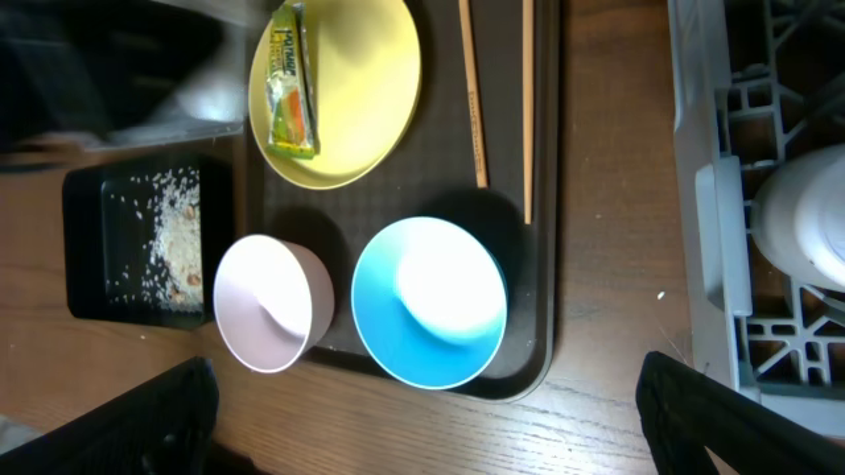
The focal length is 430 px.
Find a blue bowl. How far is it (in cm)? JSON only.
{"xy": [429, 304], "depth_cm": 34.1}
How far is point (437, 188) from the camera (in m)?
0.339
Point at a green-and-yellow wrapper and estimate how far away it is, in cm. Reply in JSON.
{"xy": [292, 81], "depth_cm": 38.6}
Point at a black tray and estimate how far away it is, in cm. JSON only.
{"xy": [91, 251], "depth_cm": 55.2}
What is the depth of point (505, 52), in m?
0.311
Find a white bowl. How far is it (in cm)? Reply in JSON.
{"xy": [271, 304], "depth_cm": 41.1}
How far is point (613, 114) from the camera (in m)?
0.281
